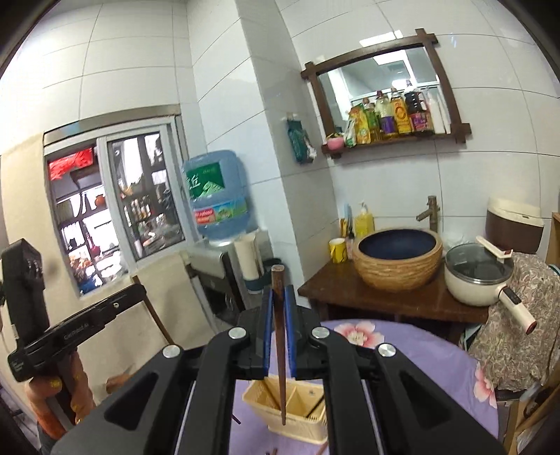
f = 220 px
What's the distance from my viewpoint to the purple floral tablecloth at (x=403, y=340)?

Roughly 18.7 inches.

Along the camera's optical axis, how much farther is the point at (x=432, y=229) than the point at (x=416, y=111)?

Roughly 6.3 inches.

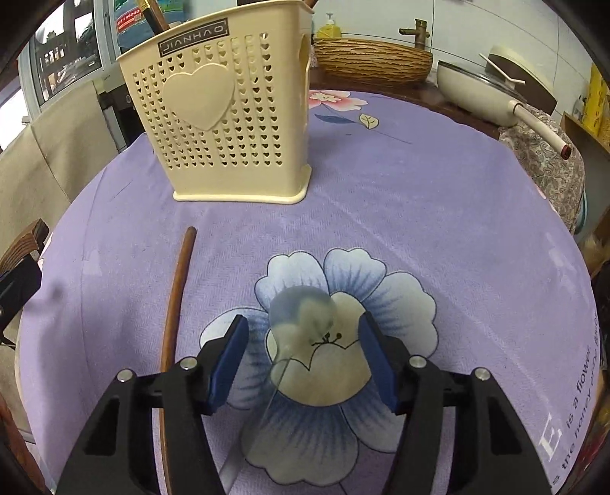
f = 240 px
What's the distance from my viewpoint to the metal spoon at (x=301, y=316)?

Roughly 5.1 inches.

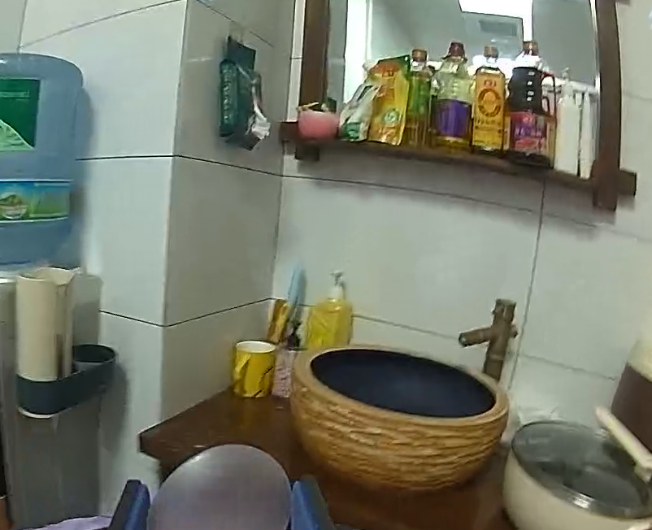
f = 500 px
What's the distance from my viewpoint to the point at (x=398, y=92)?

Roughly 38.9 inches.

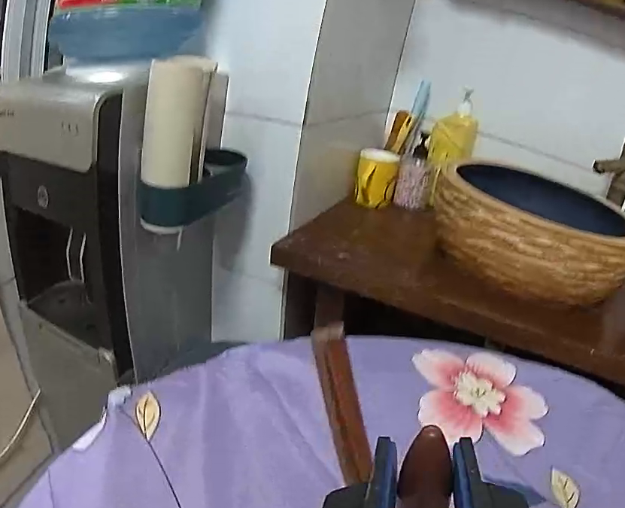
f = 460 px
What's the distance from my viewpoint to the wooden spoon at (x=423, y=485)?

Roughly 4.3 inches.

